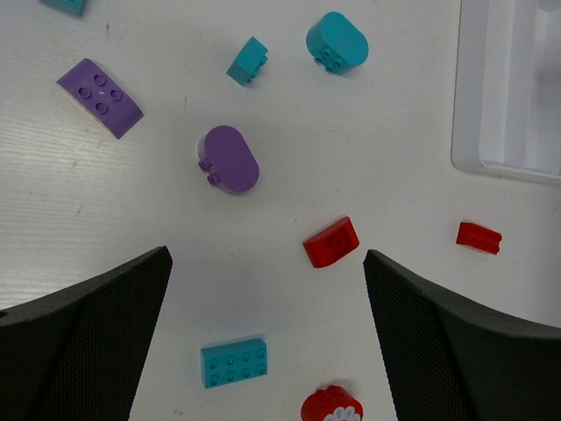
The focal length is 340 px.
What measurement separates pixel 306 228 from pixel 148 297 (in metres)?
0.260

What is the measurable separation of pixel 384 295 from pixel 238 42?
300 millimetres

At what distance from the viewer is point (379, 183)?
0.412 meters

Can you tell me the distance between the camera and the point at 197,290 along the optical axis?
32.9cm

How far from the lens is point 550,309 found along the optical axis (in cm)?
56.7

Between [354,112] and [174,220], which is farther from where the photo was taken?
[354,112]

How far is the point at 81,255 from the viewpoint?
0.946 ft

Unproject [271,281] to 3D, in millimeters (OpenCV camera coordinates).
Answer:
(-8, 72, 360)

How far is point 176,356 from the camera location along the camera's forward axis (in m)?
0.324

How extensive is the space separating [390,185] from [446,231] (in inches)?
4.56

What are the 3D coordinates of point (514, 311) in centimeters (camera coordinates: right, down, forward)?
(36.6, 15.4, 52.8)

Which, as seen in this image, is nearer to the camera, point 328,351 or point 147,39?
point 147,39

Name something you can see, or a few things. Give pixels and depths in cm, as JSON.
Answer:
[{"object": "purple brick", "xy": [99, 96], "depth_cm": 27.2}, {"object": "teal brick", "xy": [234, 362], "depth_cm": 32.6}, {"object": "red wedge", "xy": [331, 242], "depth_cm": 36.5}]

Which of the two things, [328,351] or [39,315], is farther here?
[328,351]

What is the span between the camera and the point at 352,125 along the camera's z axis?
39.3cm

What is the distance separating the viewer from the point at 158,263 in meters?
0.137

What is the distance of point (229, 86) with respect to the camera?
333mm

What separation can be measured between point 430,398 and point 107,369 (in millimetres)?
88
